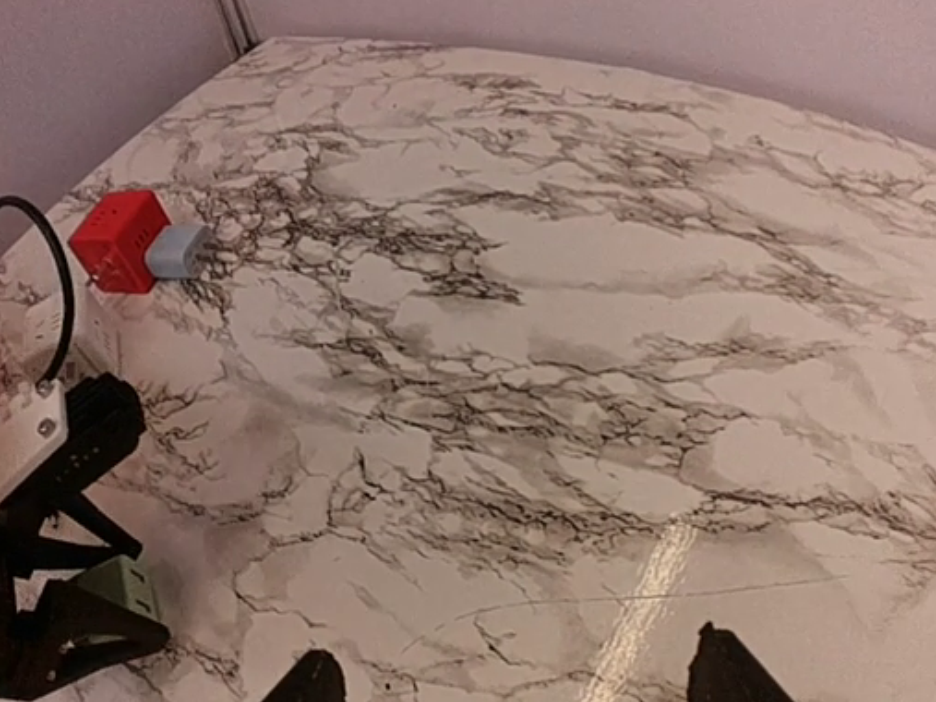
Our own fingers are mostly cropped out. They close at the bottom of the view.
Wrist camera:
Query: how far in front of the tool tip is the red cube plug at (109, 242), along the approach
In cm, please.
Result: about 33.9 centimeters
Query: The red cube plug at (109, 242), left or right of the fingertips, and how much? In cm, please.
Result: 28.3 centimeters to the left
